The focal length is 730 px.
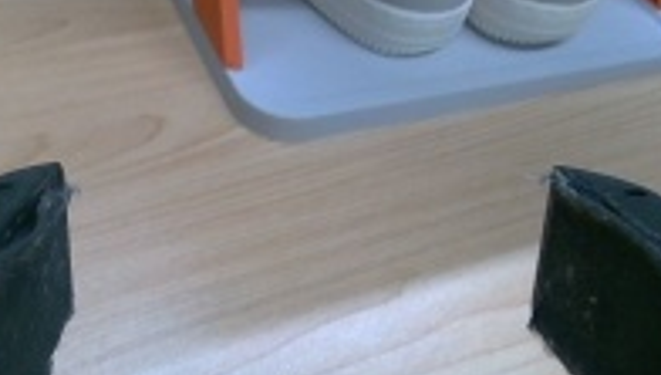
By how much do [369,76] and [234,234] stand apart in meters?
0.10

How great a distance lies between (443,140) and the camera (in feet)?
0.99

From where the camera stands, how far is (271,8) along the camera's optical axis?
313 mm

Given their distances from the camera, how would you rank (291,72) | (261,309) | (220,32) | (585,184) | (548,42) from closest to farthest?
(585,184)
(261,309)
(220,32)
(291,72)
(548,42)

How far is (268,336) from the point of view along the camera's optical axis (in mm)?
222

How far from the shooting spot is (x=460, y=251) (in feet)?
0.87

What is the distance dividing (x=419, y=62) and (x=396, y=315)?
0.401ft

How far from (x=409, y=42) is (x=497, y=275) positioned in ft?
0.34

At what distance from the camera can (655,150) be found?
332 millimetres

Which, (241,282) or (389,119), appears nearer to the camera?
(241,282)

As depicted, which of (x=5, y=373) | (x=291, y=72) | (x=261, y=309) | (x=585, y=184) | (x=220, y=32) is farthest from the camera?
(x=291, y=72)

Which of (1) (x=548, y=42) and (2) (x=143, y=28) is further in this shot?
(1) (x=548, y=42)

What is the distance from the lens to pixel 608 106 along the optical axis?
1.133 feet

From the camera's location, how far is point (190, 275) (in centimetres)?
22.8

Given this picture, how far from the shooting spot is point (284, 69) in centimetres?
29.0

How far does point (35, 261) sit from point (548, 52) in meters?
0.30

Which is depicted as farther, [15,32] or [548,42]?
[548,42]

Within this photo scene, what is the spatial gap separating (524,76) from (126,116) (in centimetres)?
17.0

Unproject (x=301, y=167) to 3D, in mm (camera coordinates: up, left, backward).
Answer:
(8, 11, -271)

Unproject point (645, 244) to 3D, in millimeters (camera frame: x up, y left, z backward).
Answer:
(-6, -34, -85)

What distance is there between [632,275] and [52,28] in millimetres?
254

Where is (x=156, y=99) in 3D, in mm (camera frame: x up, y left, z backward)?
(33, 66, -272)

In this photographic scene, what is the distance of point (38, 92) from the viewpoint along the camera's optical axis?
0.26m
